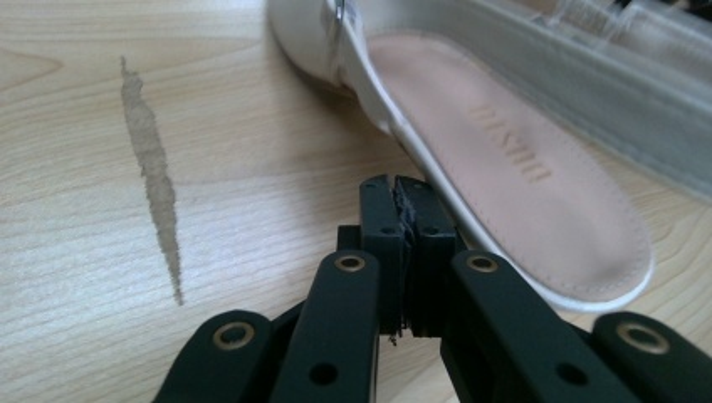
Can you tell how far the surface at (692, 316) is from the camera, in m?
0.183 m

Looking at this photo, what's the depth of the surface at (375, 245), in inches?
3.2 in

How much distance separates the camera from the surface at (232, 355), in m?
0.055 m

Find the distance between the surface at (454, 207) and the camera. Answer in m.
0.104 m

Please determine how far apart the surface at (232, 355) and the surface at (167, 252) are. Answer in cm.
7.7 cm

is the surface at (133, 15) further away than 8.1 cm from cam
yep

